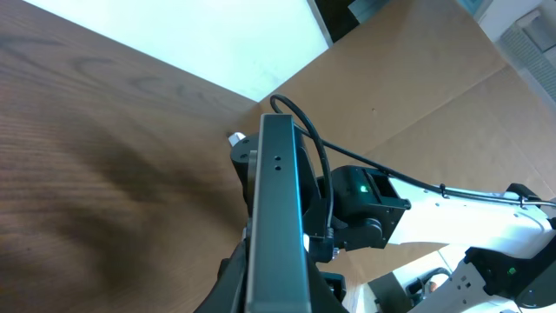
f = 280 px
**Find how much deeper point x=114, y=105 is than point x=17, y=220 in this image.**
~192mm

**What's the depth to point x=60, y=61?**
~400mm

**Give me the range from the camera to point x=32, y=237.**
~256mm

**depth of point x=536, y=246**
~310mm

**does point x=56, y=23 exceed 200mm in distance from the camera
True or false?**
True

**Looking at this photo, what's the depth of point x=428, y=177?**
~880mm

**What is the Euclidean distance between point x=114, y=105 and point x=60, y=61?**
~88mm

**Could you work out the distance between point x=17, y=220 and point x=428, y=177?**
~941mm

